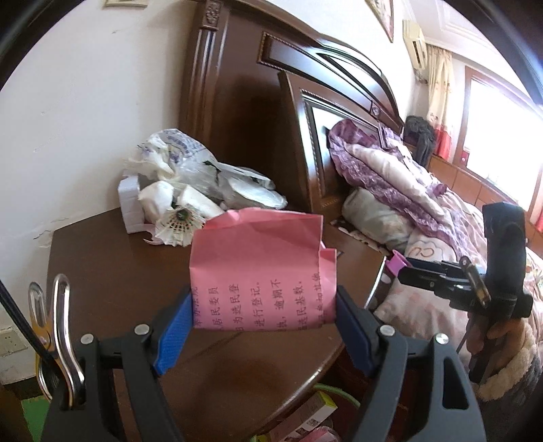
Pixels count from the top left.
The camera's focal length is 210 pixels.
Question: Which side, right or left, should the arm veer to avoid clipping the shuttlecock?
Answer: Right.

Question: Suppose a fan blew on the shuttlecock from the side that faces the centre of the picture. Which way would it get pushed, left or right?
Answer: Left.

